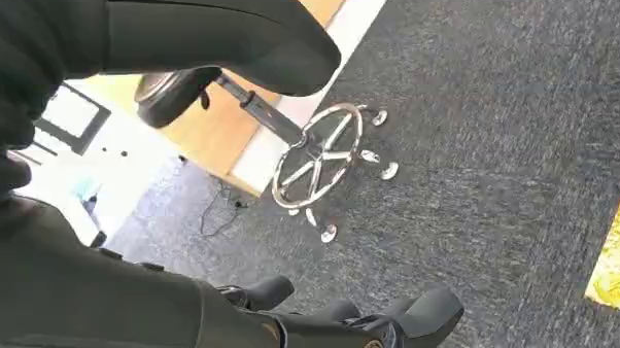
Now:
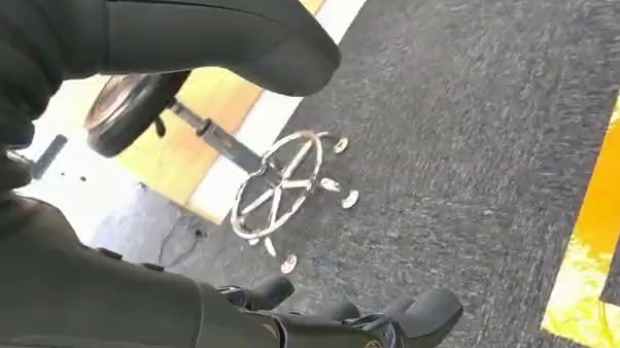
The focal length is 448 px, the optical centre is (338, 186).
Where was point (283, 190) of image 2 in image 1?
[323, 162]
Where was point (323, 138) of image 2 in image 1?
[363, 111]
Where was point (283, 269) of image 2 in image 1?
[323, 238]
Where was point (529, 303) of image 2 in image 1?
[573, 272]
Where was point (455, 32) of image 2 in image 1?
[499, 1]
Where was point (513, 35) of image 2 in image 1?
[561, 3]
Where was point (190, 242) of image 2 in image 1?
[230, 213]
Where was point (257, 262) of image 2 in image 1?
[297, 231]
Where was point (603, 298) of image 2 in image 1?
out of view
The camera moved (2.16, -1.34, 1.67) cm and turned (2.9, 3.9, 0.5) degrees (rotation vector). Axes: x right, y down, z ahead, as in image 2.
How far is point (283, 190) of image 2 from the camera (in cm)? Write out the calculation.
In image 1: (323, 162)
Lens distortion: small
With the camera's turn undone = (323, 162) rotated by (-2.9, -3.9, -0.5) degrees = (292, 185)
Disparity in x = 292 - 283 = 9 px, too small to triangulate
Depth ~ 110.4 cm
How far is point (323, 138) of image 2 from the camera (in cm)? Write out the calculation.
In image 1: (363, 111)
Lens distortion: small
With the camera's turn undone = (363, 111) rotated by (-2.9, -3.9, -0.5) degrees = (332, 134)
Disparity in x = 332 - 323 = 9 px, too small to triangulate
Depth ~ 117.0 cm
